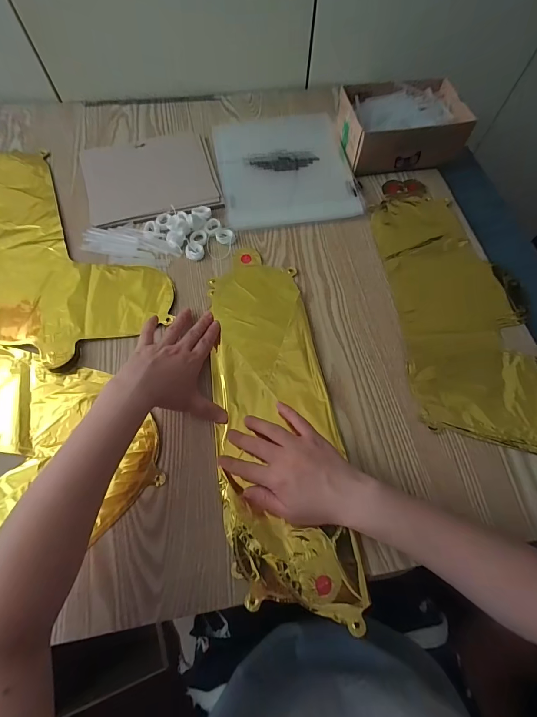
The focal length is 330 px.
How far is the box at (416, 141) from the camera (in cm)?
54.3
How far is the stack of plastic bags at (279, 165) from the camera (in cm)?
53.9
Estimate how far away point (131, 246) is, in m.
0.470
